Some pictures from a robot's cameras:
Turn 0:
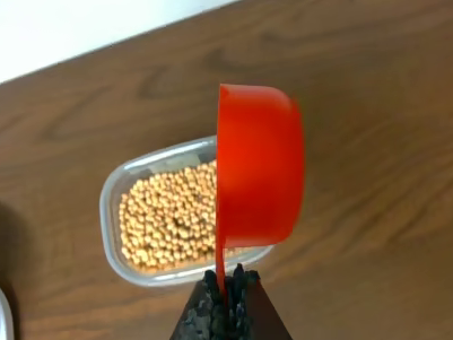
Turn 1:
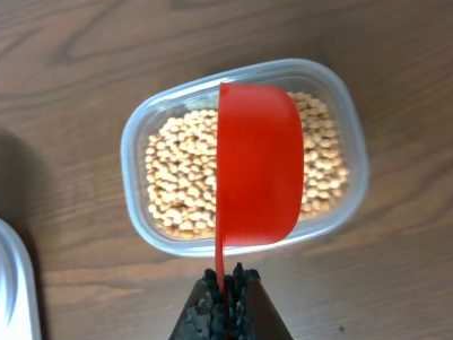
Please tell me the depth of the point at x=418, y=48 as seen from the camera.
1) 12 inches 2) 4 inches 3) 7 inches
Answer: 1
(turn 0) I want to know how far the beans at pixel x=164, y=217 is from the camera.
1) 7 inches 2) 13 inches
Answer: 2
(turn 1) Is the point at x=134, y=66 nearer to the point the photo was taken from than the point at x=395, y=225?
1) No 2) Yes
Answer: 1
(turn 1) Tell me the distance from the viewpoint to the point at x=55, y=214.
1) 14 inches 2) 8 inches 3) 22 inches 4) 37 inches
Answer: 1
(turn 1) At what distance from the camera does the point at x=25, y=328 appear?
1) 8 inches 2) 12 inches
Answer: 2
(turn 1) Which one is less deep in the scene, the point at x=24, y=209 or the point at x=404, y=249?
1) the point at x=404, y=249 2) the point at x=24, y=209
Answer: 1
